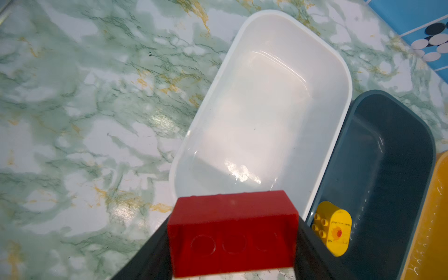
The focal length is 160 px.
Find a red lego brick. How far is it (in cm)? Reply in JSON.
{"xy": [231, 232], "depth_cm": 7.5}
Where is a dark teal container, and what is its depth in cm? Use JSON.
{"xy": [378, 172], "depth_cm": 28.0}
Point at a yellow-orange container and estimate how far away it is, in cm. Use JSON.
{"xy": [419, 269], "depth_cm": 29.5}
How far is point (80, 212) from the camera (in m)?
0.194
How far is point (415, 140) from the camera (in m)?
0.244
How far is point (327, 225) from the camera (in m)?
0.230
